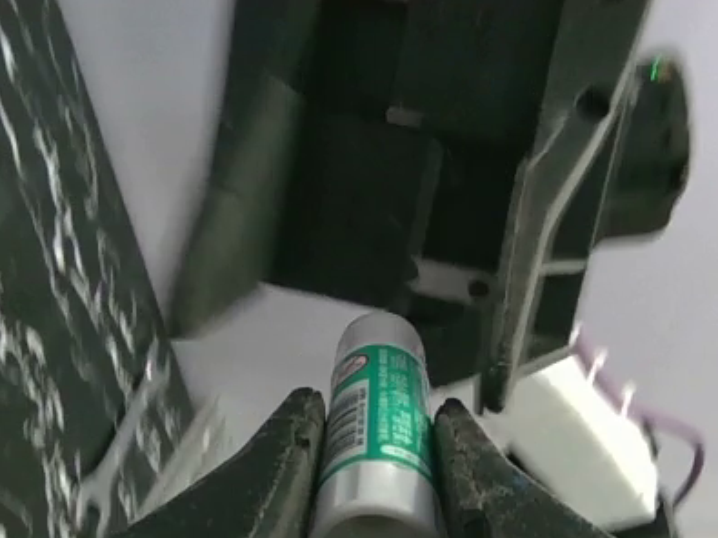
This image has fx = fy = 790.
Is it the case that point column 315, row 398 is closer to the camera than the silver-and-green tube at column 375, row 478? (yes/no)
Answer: No.
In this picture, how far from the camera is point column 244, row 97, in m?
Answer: 0.174 m.
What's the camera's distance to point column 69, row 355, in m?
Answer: 0.658 m.
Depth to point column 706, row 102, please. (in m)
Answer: 0.692 m.
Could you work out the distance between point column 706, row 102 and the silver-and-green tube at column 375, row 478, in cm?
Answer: 68.4 cm.
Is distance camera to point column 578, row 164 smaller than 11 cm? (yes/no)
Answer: No.
